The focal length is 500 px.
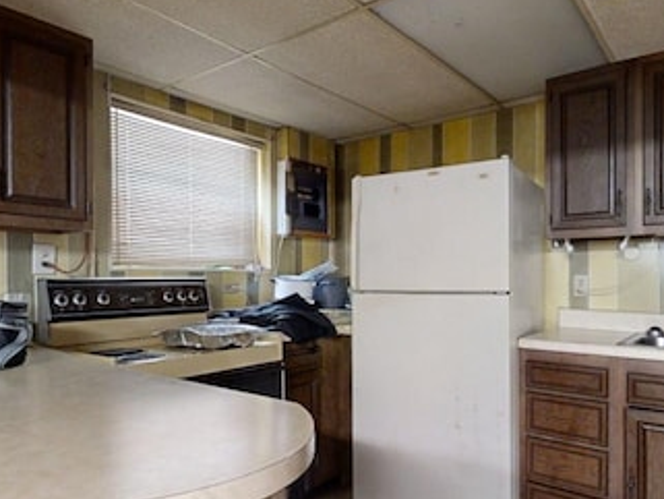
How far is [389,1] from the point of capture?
1.81m

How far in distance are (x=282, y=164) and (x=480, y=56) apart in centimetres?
139

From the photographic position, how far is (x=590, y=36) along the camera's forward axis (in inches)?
79.0

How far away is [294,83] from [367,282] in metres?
1.04

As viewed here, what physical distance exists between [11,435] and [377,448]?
6.03ft

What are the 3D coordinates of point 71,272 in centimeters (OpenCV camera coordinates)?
(-111, 11, 224)

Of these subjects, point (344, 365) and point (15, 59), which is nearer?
point (15, 59)

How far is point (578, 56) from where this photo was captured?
85.9 inches

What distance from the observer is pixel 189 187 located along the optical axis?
9.20ft

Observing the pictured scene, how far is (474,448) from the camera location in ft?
6.81

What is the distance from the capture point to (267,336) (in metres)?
2.19

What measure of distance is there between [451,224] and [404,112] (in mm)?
1009

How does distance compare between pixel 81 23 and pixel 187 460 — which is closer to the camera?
pixel 187 460

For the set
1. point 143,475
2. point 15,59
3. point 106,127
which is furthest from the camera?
point 106,127

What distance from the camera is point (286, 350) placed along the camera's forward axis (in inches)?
95.0

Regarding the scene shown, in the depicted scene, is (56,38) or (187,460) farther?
(56,38)

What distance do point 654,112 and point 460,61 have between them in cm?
86

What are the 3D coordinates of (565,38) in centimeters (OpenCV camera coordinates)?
(95, -85, 203)

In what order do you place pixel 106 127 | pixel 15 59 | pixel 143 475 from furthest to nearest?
pixel 106 127 > pixel 15 59 > pixel 143 475

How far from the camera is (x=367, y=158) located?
135 inches

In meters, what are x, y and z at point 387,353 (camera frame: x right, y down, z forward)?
(0.28, 0.50, 2.36)

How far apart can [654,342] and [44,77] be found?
271cm

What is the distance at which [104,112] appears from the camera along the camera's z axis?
2411 millimetres
